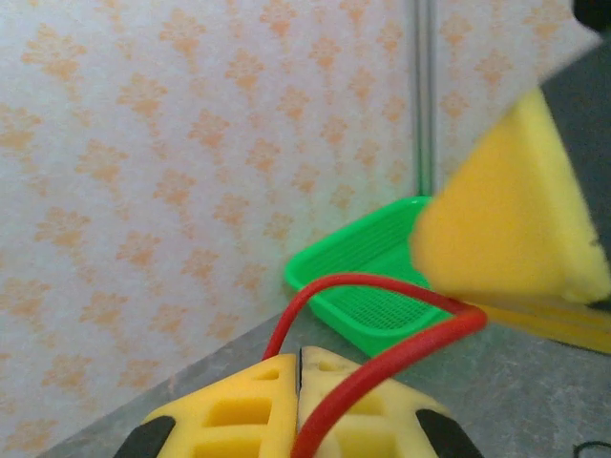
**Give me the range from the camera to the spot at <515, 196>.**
5.7 cm.

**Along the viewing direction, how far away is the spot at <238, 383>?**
7.4 cm.

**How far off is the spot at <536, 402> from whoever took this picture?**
45.6 cm.

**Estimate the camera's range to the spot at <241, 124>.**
54.1 cm.

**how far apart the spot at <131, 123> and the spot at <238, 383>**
46.0 cm.

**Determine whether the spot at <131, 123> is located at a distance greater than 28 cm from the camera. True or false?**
True.

